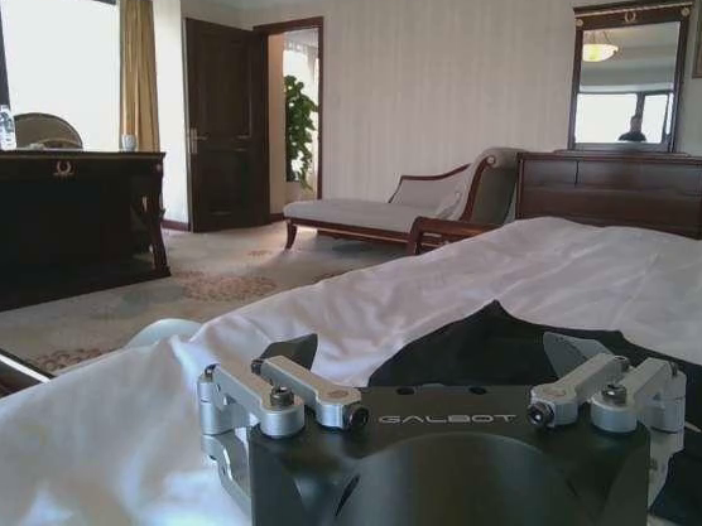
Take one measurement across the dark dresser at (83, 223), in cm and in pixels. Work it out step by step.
Physical size ≈ 75.6 cm
Edge pixels: (83, 151), (83, 292)
Size in the image = 292 − 151 = 141 px
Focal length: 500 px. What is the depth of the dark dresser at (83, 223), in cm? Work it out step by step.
Distance = focal length × physical size / size in the image = 500 × 75.6 / 141 = 268.1 cm
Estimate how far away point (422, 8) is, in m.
3.920
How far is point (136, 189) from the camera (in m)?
3.097
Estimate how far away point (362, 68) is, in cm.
425.9
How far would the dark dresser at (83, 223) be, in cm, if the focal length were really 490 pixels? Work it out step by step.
Distance = focal length × physical size / size in the image = 490 × 75.6 / 141 = 262.7 cm
